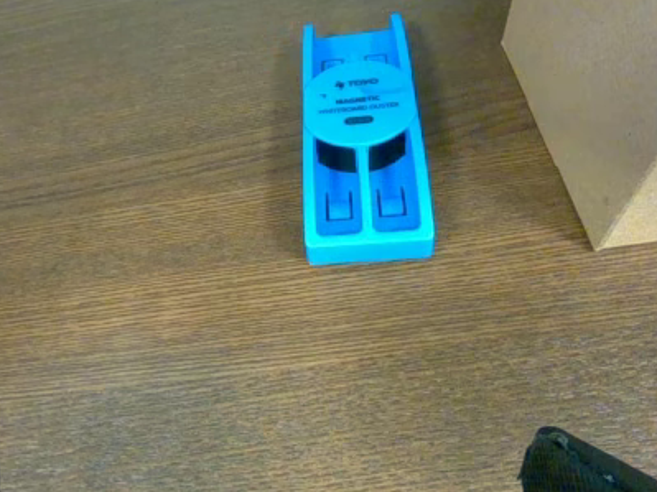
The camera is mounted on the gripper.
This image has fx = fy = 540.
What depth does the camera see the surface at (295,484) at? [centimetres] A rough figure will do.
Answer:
Approximately 19 cm.
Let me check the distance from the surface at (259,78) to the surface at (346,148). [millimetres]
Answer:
96 mm
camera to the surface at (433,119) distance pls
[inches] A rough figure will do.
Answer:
It's roughly 11 in from the lens.
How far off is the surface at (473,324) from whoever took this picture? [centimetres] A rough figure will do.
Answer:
The depth is 22 cm.
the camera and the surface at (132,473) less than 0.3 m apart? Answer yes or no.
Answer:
yes
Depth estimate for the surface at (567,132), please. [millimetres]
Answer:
Approximately 240 mm.
